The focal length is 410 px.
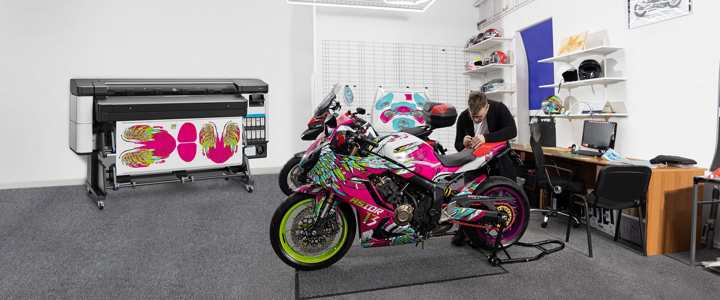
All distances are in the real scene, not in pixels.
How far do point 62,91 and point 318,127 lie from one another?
3.55 metres

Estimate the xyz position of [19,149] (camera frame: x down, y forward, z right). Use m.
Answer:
(-0.01, 5.07, -4.24)

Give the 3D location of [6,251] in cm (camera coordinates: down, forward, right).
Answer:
(73, 291, -253)

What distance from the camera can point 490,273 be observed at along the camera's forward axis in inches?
97.8

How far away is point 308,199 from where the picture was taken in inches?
93.4

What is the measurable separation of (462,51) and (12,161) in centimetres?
621

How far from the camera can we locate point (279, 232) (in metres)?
2.36

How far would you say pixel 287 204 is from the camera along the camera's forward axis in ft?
7.68

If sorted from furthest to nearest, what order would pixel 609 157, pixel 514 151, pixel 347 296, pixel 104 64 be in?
pixel 104 64, pixel 514 151, pixel 609 157, pixel 347 296

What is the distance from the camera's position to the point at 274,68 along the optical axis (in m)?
5.93

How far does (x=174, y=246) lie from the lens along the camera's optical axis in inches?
120

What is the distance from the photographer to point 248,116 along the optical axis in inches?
204

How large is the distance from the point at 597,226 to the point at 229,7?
520 centimetres

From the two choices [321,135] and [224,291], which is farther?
[321,135]

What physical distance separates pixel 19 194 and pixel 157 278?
3.59 metres

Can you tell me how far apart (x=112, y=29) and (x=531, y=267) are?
5566 millimetres

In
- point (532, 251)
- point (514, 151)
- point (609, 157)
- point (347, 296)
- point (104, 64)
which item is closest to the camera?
point (347, 296)

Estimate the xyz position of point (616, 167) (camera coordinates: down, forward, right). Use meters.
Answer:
(0.12, 2.67, 1.68)

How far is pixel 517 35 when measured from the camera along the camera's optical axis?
529 centimetres

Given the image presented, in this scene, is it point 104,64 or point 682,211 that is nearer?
point 682,211

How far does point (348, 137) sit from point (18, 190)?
16.1ft

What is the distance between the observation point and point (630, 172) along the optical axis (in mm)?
2678

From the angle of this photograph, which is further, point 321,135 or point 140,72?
point 140,72
